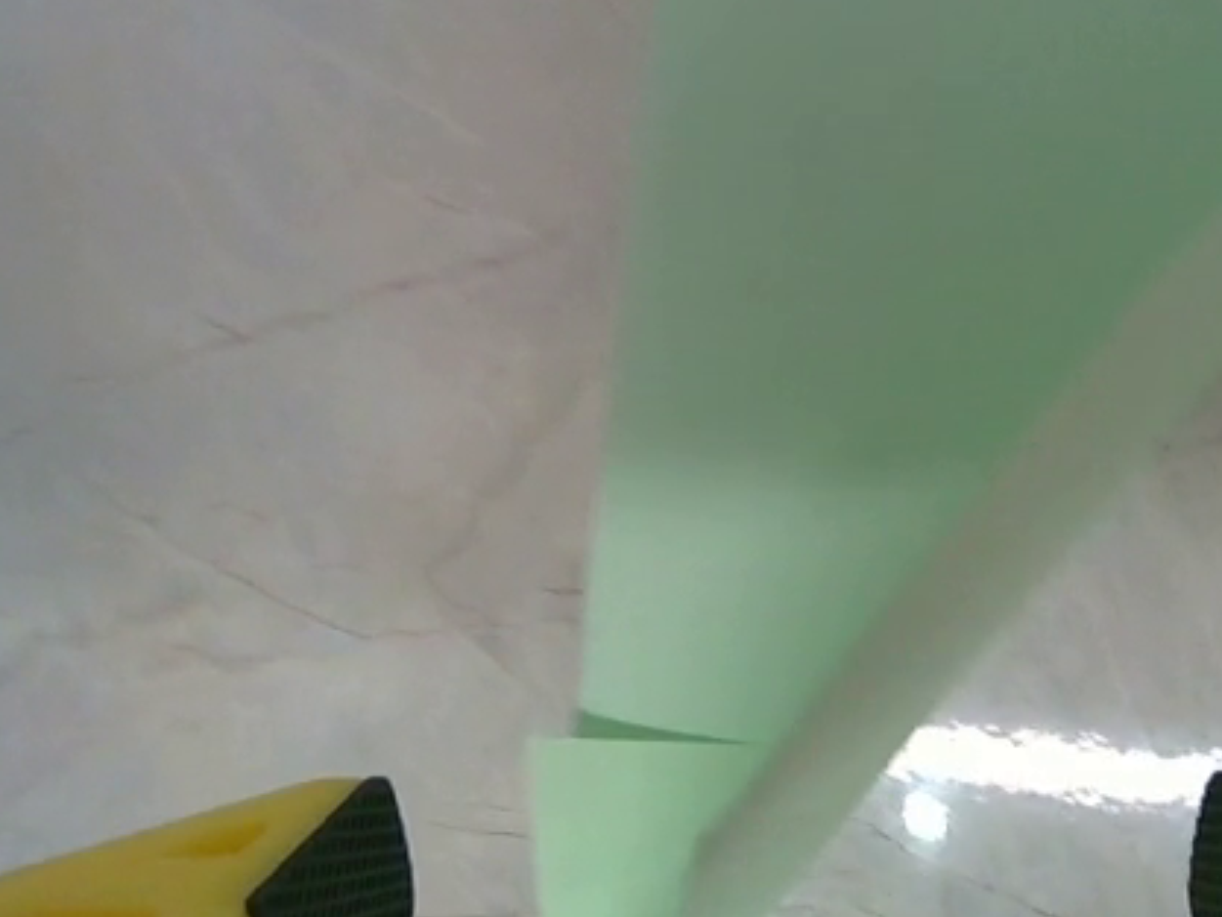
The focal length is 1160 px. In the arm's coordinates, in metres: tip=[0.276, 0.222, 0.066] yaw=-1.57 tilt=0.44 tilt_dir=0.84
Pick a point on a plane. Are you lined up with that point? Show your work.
Plane: at (942, 279)
Where the gripper would land: (946, 599)
Gap right in the image: about -0.001 m
Gap up in the image: about 0.041 m
Image right, in the arm's axes = (cos(yaw), sin(yaw)) = (cos(-1.57), sin(-1.57)) = (0.001, -1.000)
Image up, in the arm's axes = (-sin(yaw), cos(yaw)) = (1.000, 0.001)
Move = gap right * image right + gap up * image up = -0.001 * (0.001, -1.000) + 0.041 * (1.000, 0.001) = (0.041, 0.001) m
New position = tip + move = (0.276, 0.222) + (0.041, 0.001) = (0.317, 0.223) m
Length of the move = sqrt(0.041^2 + 0.001^2) = 0.041 m
Lined up (within 0.02 m)? 0.041 >= 0.02, so no
